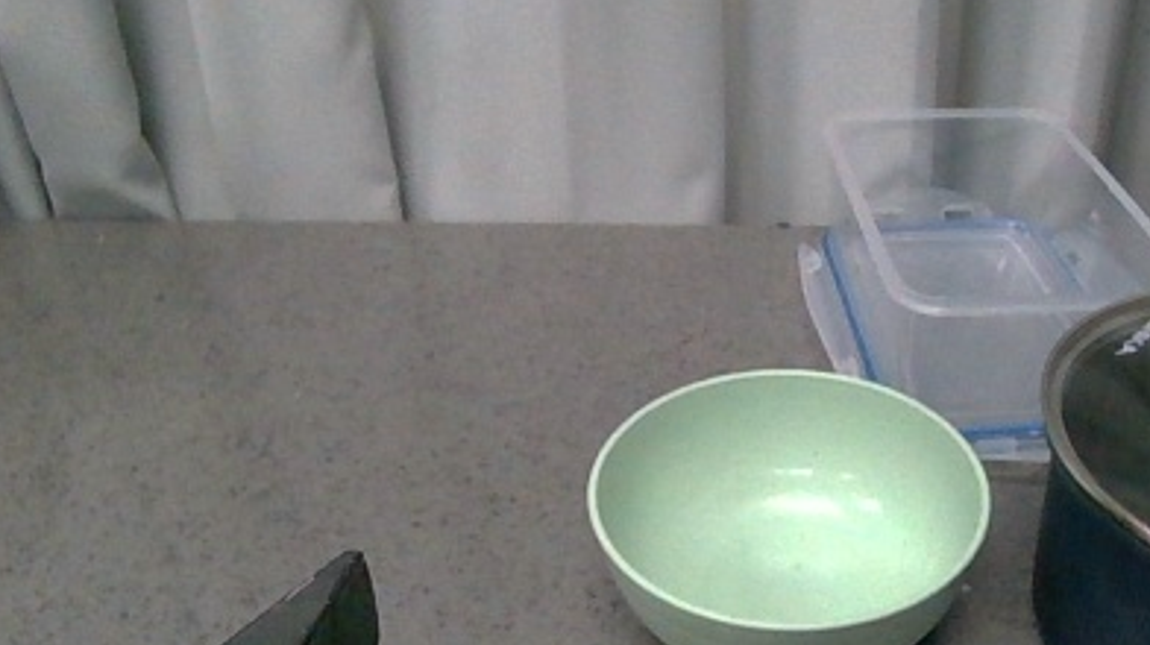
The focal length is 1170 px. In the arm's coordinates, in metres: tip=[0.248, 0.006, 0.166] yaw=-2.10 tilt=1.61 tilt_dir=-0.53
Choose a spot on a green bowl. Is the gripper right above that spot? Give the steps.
Green bowl: at (790, 523)
Spot straight below the gripper: below the picture
Error right in the picture ~ 0.006 m
Error up in the picture ~ 0.287 m
Picture right, in the arm's axes = (cos(yaw), sin(yaw)) = (cos(-2.10), sin(-2.10)) = (-0.505, -0.863)
Picture up, in the arm's axes = (-sin(yaw), cos(yaw)) = (0.863, -0.505)
Move = error right * picture right + error up * picture up = 0.006 * (-0.505, -0.863) + 0.287 * (0.863, -0.505) = (0.245, -0.150) m
Goal = tip + move = (0.248, 0.006) + (0.245, -0.150) = (0.493, -0.144) m
Length of the move = sqrt(0.245**2 + (-0.150)**2) = 0.287 m
Lined up (within 0.02 m)? 0.287 >= 0.02, so no
